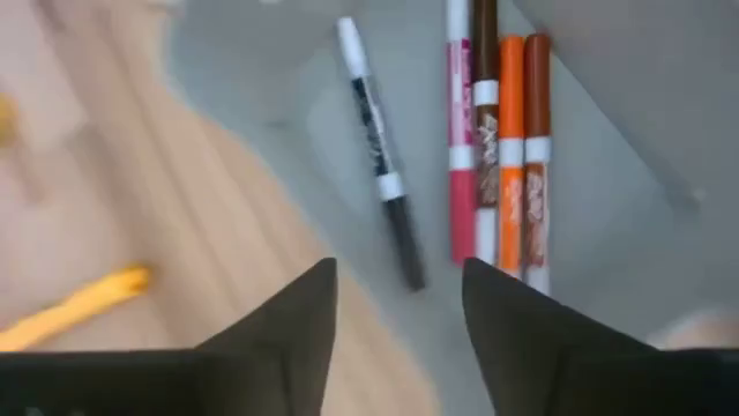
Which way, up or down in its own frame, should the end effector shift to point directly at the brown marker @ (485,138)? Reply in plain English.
It's up in the gripper's frame.
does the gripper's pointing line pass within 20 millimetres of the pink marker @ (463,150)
No
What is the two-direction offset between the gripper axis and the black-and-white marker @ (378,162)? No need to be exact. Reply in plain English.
5 millimetres left and 13 millimetres up.
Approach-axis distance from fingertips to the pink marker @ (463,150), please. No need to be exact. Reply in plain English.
The pink marker @ (463,150) is 74 millimetres ahead.
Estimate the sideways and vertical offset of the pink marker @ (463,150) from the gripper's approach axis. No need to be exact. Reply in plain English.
It's 34 millimetres right and 21 millimetres up.
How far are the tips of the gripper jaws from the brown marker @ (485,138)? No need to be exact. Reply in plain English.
Approximately 90 millimetres.
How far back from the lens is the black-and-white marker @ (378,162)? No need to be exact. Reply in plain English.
I'd say 182 millimetres.
